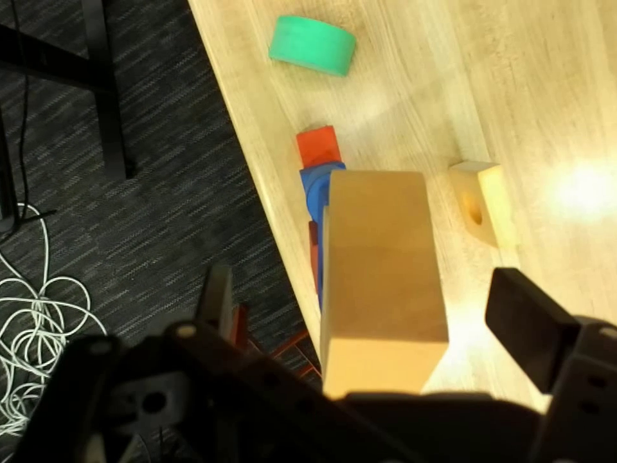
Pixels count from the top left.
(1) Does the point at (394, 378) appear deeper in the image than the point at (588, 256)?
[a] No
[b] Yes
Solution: [a] No
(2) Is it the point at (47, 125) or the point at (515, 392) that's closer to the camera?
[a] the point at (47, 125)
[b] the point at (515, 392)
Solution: [b] the point at (515, 392)
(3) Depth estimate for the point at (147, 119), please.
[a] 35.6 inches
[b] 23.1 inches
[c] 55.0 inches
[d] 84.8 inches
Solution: [c] 55.0 inches
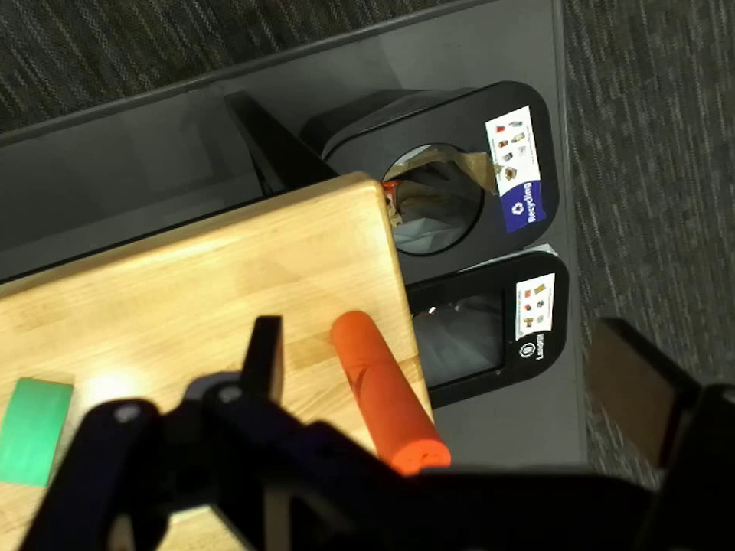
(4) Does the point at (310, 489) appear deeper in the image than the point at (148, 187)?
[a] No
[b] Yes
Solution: [a] No
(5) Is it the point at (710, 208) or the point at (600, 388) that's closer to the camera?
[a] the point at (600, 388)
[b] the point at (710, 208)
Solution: [a] the point at (600, 388)
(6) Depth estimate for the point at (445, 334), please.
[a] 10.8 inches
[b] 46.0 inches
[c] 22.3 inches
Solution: [b] 46.0 inches
